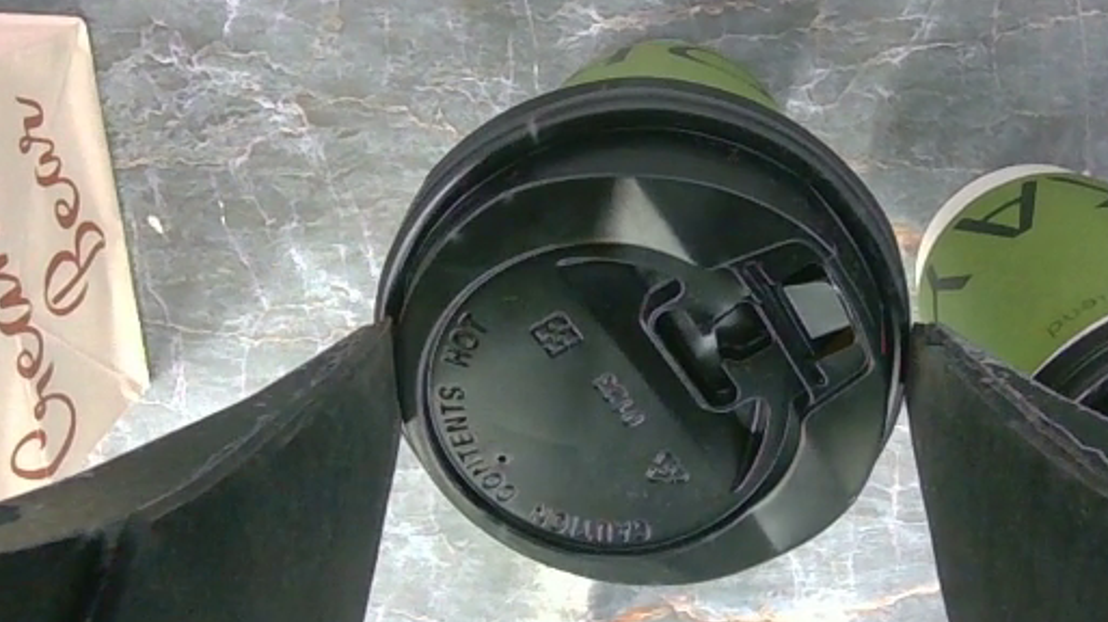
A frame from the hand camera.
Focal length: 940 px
Seen from the camera, the black lid at x=646, y=305 lies at a depth of fourteen centimetres.
The width across the black lid at x=646, y=305 works out to eight centimetres.
